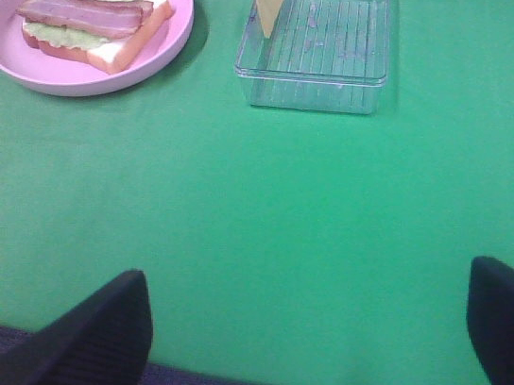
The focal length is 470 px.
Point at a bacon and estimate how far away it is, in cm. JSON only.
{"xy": [111, 20], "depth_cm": 47.5}
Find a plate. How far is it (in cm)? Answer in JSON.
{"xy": [42, 73], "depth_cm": 46.8}
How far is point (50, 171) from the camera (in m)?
0.41
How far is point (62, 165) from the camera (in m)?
0.41
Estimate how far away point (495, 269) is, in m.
0.11
